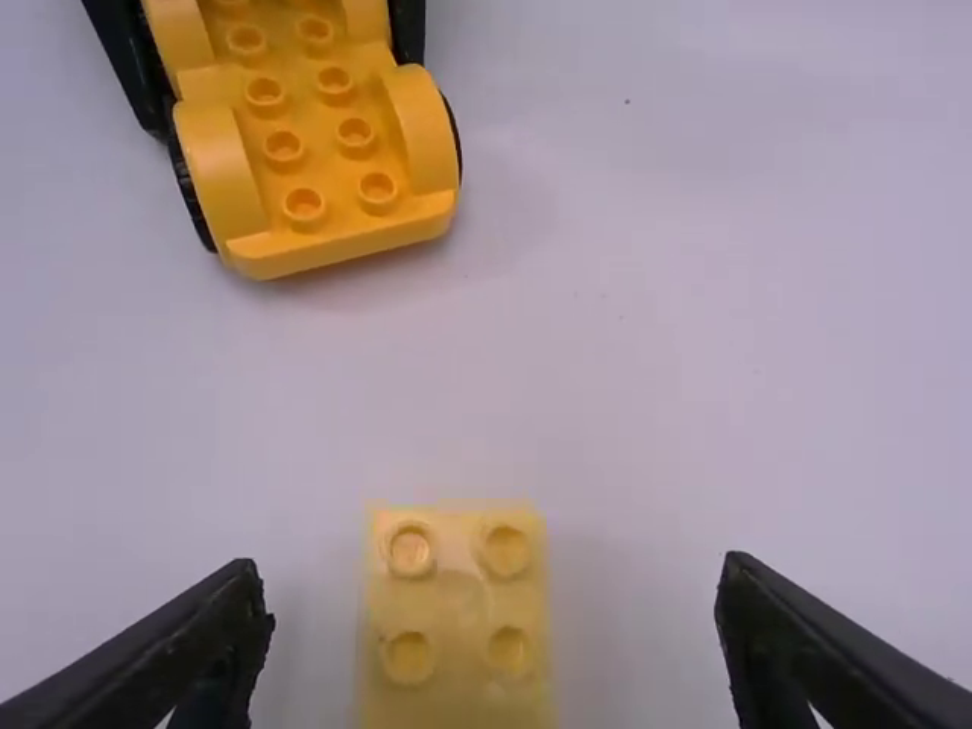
the paler yellow block at column 453, row 637 observed depth	0.10m.
fingertip centering move for the paler yellow block at column 453, row 637	Left: 0.01m, down: 0.01m.
